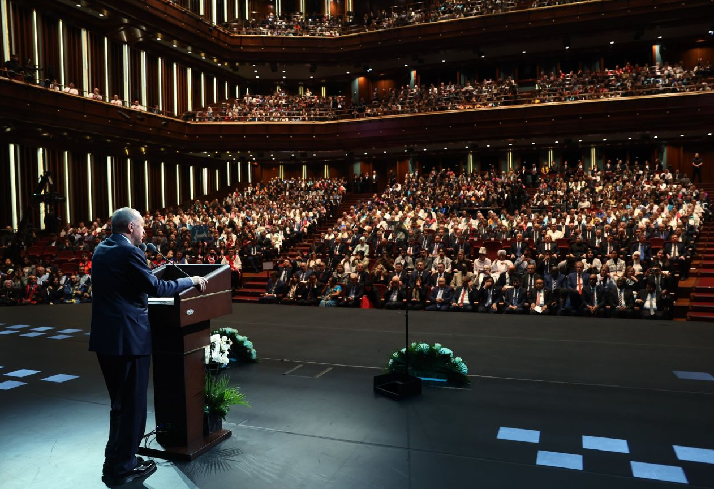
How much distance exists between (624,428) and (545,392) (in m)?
0.70

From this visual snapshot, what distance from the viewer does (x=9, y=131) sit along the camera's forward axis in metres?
14.1

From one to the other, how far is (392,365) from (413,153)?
18364 millimetres

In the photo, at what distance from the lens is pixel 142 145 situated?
1800 centimetres

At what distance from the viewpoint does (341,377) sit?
415 cm

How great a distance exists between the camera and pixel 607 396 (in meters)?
3.59

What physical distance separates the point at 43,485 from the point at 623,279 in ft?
23.9

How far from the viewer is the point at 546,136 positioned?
1789 cm

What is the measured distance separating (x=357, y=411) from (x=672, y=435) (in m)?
1.77

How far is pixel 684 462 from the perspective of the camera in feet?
8.45

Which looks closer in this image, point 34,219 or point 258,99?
point 34,219

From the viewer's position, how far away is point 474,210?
13782 millimetres

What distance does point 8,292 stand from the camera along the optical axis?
10.3m

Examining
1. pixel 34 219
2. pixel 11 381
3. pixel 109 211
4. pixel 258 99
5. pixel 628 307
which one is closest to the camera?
pixel 11 381

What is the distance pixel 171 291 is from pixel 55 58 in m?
16.9

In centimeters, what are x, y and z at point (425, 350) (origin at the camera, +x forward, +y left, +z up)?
(403, -52, -80)

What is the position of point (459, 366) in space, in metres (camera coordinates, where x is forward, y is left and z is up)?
(3.95, -0.76, -0.90)

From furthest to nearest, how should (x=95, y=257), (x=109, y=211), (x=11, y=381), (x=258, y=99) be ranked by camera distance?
(x=258, y=99) → (x=109, y=211) → (x=11, y=381) → (x=95, y=257)

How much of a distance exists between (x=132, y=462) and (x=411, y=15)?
2082 cm

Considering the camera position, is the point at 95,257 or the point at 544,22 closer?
the point at 95,257

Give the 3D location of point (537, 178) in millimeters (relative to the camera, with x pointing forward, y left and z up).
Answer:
(17282, -5810, 2125)

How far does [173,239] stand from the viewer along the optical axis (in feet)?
45.3

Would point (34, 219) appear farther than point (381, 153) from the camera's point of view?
No
